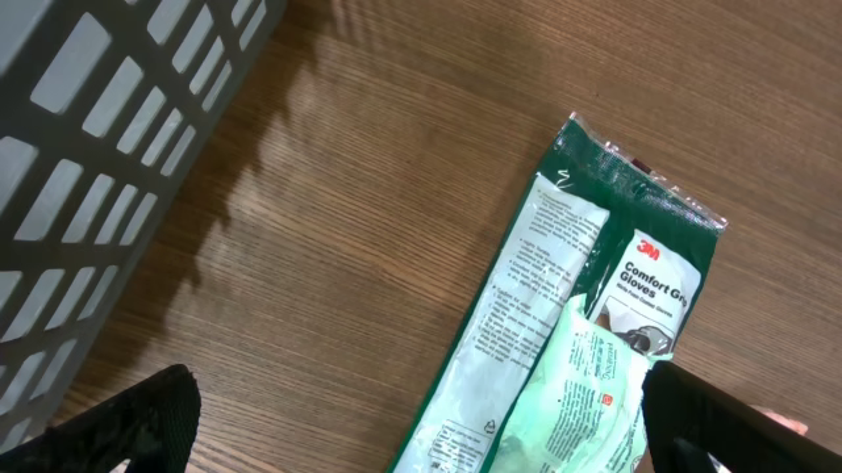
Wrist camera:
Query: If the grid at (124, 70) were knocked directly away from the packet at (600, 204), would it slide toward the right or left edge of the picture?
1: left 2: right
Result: 1
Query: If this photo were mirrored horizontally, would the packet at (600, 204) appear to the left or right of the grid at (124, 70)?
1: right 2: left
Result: 2
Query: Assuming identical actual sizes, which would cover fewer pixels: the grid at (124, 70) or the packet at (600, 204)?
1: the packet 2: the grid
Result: 1
